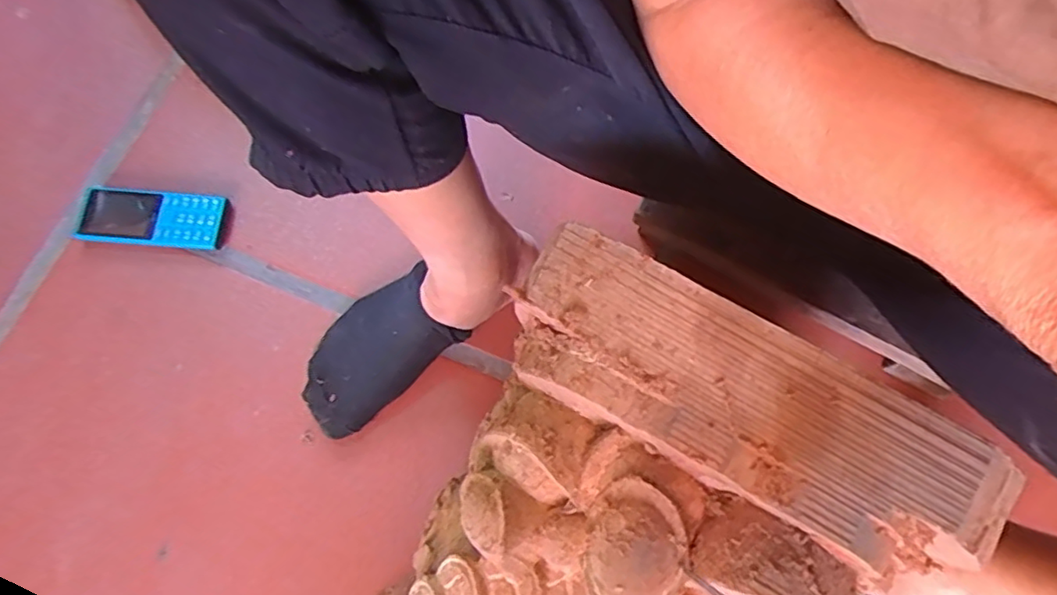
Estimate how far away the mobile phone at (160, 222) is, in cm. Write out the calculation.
Edge pixels: (79, 214), (225, 226)
Real size parallel to the image plane: about 13.3 cm
Apparent size = sqrt((225 - 79)^2 + (226 - 214)^2) = 146 px
Focal length: about 620 px
Depth = focal length * real size / apparent size = 620 * 13.3 / 146 = 56.5 cm
